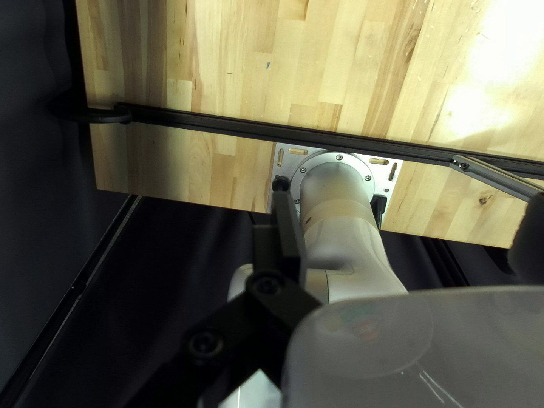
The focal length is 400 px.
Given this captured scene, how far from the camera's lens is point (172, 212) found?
37.50 inches

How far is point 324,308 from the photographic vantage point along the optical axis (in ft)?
0.263

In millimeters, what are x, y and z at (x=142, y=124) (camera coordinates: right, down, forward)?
(-194, -120, 590)

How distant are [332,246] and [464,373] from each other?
36.7 centimetres

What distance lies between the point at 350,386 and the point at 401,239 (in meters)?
0.914

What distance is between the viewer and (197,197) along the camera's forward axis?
657 mm

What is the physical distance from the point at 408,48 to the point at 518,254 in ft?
1.430

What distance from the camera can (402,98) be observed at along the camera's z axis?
0.558 m

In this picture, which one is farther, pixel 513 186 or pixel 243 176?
pixel 243 176

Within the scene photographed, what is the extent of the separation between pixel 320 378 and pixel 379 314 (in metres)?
0.017

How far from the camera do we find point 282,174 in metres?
0.621

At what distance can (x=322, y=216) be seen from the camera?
18.44 inches

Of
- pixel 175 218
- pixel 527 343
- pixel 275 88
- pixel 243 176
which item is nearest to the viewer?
pixel 527 343

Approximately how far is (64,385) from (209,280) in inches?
12.66

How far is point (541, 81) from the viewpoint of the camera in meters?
0.541

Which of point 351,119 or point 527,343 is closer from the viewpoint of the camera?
point 527,343

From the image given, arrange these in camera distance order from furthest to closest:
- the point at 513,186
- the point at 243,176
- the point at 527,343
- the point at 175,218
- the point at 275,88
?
the point at 175,218, the point at 243,176, the point at 275,88, the point at 513,186, the point at 527,343

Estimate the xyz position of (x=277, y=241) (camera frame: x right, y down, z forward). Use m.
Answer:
(0.001, 0.011, 0.119)

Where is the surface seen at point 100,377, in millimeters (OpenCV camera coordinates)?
(-291, 293, 654)

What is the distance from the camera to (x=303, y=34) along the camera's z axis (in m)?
0.519

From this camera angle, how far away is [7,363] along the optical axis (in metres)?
0.582

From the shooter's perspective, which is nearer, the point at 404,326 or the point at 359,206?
the point at 404,326

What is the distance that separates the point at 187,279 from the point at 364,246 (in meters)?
0.506
